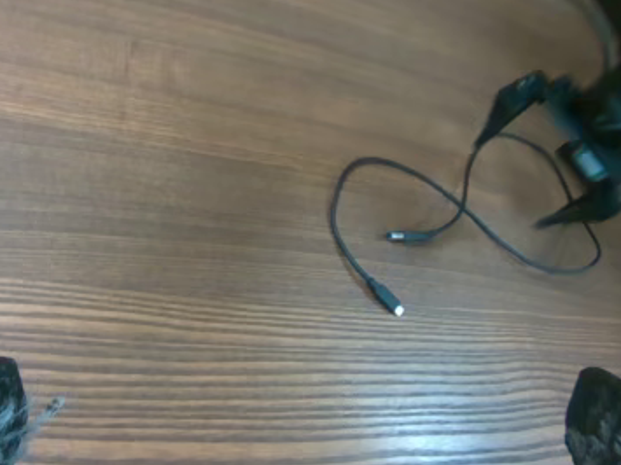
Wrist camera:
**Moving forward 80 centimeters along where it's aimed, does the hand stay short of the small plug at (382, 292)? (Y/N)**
N

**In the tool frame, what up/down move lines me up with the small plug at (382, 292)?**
down by 21.3 centimeters

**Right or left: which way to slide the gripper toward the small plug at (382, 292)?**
right

